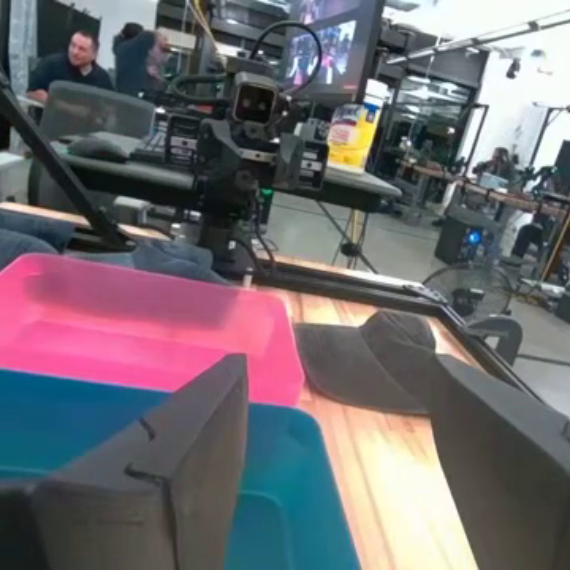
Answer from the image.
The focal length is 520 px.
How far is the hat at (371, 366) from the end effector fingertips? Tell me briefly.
Distance from the fingertips to the hat at (371, 366): 0.420 m.
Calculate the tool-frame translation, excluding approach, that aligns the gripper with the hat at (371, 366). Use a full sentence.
Shift 0.066 m to the right and 0.201 m down.
